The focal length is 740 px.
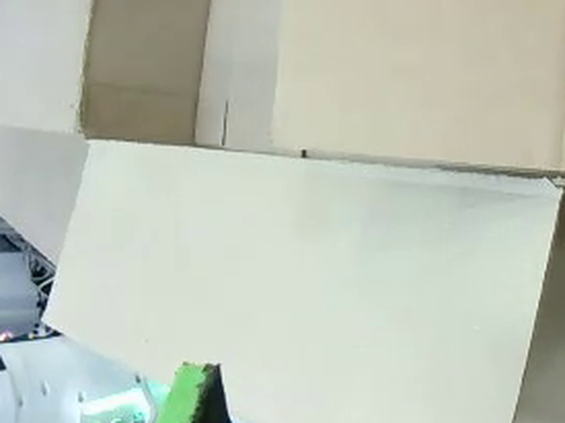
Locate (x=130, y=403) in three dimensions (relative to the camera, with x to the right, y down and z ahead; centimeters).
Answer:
(-17.6, 21.8, 82.4)

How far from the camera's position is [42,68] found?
489 mm

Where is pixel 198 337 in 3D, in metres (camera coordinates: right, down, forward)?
(-0.045, 0.067, 0.392)

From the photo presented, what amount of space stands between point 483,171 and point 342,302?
3.70 inches

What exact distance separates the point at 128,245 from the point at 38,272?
210.6 centimetres

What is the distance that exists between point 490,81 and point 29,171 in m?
0.62

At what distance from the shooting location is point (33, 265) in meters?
2.40

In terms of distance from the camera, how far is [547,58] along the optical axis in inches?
9.96

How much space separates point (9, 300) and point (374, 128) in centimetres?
230.3

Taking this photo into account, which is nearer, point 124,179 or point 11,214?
point 124,179

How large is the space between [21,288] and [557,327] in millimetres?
2263

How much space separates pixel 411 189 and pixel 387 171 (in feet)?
0.05

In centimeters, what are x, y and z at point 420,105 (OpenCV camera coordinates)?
(5.2, -4.0, 27.5)

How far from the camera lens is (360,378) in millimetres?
320

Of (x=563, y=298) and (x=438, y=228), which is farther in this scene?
(x=563, y=298)

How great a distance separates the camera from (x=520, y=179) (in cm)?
27.4

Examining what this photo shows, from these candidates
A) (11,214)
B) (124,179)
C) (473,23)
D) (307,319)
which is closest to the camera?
(473,23)

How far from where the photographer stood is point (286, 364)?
350 millimetres

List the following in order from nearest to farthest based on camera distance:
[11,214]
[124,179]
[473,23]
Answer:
1. [473,23]
2. [124,179]
3. [11,214]

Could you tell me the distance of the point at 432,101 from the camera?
273 millimetres

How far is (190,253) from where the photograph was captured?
407 mm

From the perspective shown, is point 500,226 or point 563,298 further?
point 563,298

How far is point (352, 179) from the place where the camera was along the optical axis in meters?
0.34
